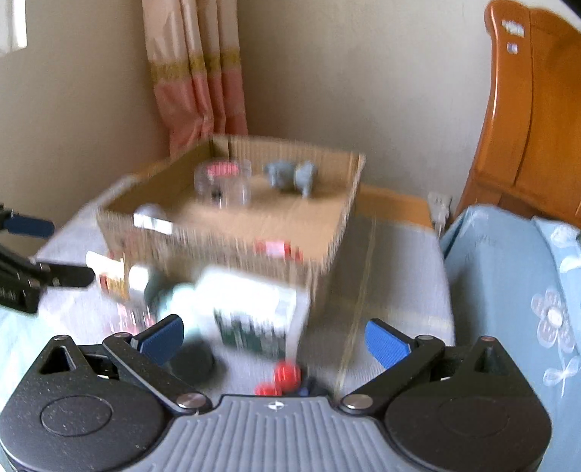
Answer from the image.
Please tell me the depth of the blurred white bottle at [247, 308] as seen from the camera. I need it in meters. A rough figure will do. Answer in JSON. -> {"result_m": 0.19}
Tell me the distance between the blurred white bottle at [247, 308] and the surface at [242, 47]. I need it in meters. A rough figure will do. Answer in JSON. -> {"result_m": 0.93}
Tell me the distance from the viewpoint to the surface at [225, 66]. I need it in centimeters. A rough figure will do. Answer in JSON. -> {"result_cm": 65}
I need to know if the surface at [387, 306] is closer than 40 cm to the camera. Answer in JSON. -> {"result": true}
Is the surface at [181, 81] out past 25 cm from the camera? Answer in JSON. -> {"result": true}
